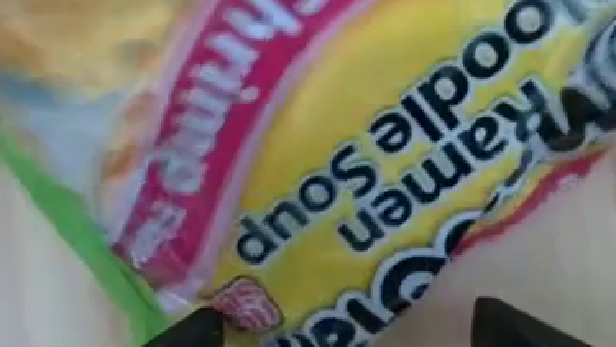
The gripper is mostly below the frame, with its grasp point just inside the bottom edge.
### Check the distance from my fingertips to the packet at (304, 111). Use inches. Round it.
2 in

